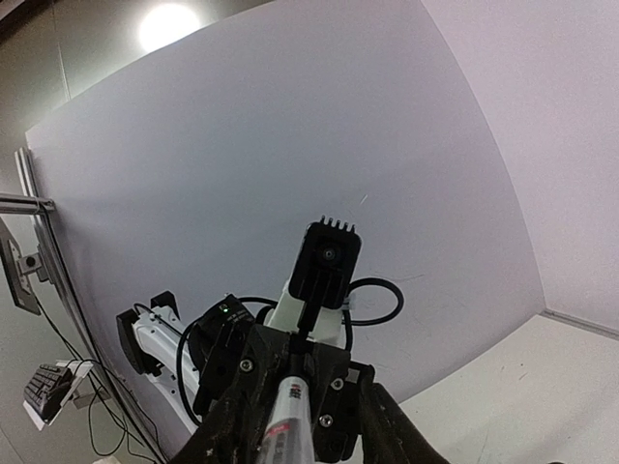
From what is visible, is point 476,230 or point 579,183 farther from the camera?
point 476,230

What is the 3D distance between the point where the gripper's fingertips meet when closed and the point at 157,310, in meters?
0.401

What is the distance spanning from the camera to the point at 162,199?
2.125ft

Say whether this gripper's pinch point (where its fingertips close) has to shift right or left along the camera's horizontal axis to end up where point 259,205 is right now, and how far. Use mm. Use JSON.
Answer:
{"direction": "left", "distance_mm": 87}

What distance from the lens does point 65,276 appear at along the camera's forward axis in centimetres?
61.4

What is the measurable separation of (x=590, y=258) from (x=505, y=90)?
0.409 m

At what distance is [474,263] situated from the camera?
704 mm

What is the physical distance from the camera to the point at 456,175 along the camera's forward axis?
0.699 meters

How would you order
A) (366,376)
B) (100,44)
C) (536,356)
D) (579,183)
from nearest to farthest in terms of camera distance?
(366,376)
(579,183)
(536,356)
(100,44)

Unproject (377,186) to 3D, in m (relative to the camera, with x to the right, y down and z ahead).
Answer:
(0.159, -0.098, 0.683)

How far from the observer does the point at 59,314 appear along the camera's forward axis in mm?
672

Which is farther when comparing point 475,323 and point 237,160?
point 475,323

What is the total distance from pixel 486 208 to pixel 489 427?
485mm

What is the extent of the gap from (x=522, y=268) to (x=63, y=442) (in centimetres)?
133.7

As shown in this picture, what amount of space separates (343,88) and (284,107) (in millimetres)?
137

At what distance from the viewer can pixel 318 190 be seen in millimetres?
673

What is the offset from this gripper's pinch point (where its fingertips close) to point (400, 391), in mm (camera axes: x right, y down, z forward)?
(226, 314, 593)

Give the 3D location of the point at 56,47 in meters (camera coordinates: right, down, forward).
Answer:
(-0.888, -0.670, 0.851)

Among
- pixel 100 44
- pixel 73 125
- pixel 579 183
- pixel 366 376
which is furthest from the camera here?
pixel 100 44

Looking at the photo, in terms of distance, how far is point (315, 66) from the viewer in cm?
66.6

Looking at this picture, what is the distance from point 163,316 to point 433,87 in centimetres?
72.8

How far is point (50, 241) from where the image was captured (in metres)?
0.604

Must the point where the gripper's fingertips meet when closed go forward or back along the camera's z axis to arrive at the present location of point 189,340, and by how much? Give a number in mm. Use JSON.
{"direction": "forward", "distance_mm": 172}

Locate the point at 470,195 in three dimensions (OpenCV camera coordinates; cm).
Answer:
(39.0, -8.5, 70.2)

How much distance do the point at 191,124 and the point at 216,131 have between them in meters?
0.058

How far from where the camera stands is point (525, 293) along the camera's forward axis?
0.718 m
